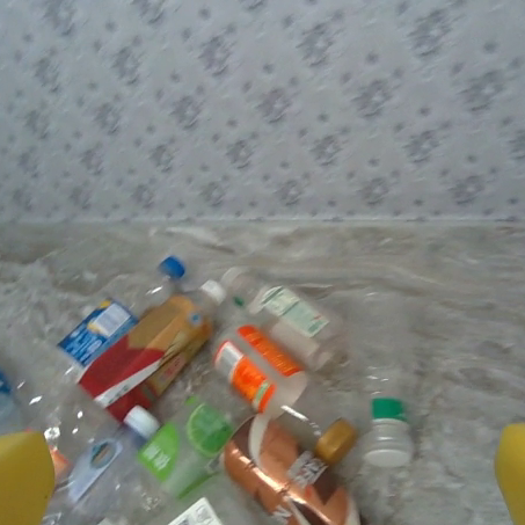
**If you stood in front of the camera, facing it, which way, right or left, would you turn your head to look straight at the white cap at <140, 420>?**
right

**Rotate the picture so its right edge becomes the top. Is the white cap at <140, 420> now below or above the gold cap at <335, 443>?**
below

